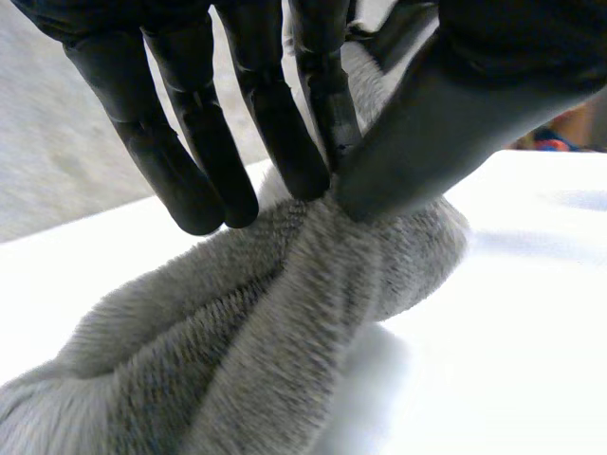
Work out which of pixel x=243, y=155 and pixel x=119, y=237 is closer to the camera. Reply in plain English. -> Pixel x=119, y=237 is in front.
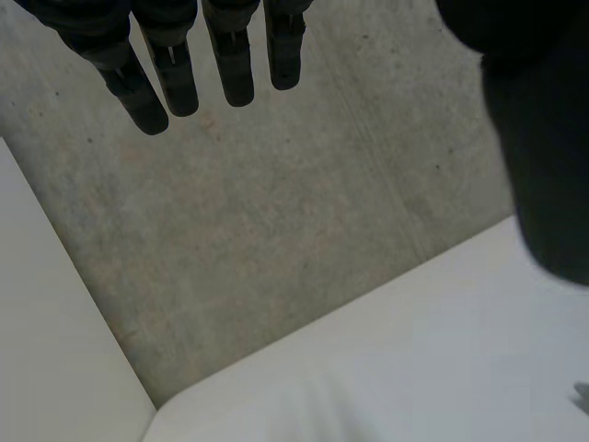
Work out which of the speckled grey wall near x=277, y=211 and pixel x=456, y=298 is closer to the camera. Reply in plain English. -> Pixel x=456, y=298 is in front.
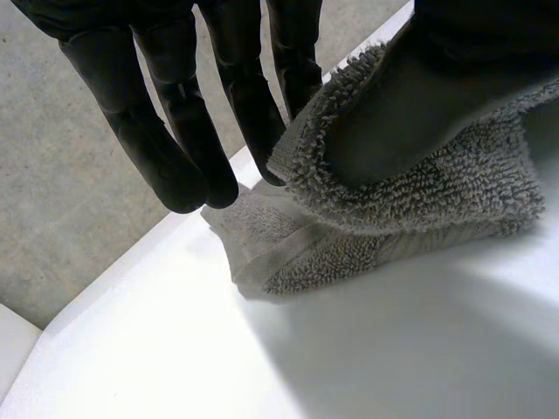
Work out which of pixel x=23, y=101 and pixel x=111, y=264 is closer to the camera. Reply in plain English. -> Pixel x=23, y=101 is in front.
